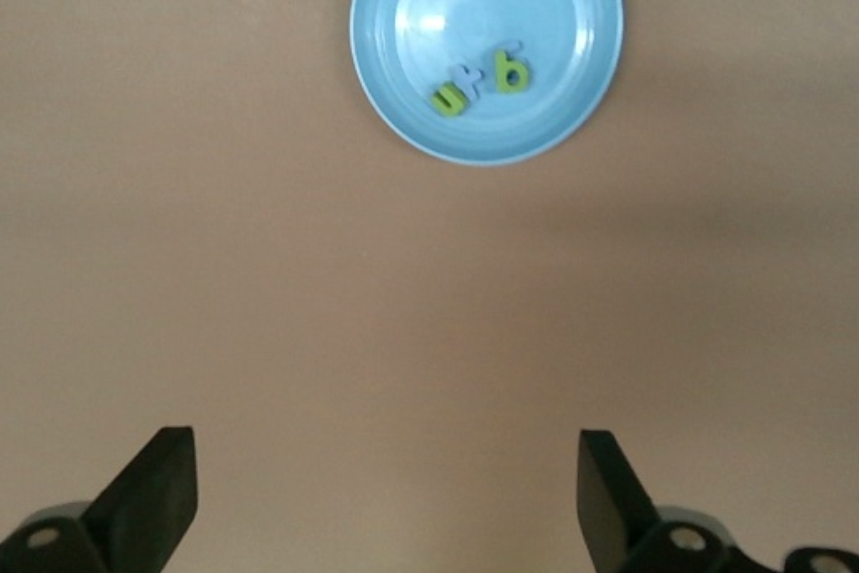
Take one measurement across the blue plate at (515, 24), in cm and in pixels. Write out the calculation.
Physical size ≈ 19.9 cm
Opposite edges: (350, 24), (622, 24)
Size in pixels = 622 − 350 = 272 px
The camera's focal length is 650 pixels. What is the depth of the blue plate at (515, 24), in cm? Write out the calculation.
Distance = focal length × physical size ÷ size in pixels = 650 × 19.9 ÷ 272 = 47.6 cm
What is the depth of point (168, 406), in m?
0.610
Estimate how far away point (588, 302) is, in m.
0.552
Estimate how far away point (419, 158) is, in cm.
53.0
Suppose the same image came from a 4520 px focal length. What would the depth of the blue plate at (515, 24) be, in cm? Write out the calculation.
Distance = focal length × physical size ÷ size in pixels = 4520 × 19.9 ÷ 272 = 330.7 cm
